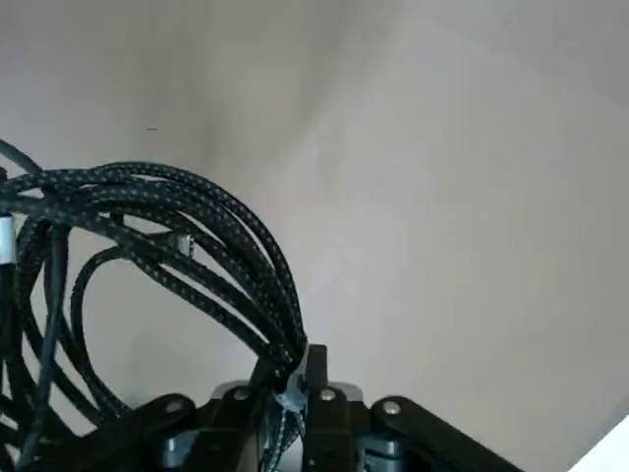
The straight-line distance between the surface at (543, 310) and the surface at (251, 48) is three hundred ninety-five millimetres.
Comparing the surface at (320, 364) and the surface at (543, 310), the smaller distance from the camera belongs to the surface at (320, 364).
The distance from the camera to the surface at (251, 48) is three hundred twenty-seven millimetres.
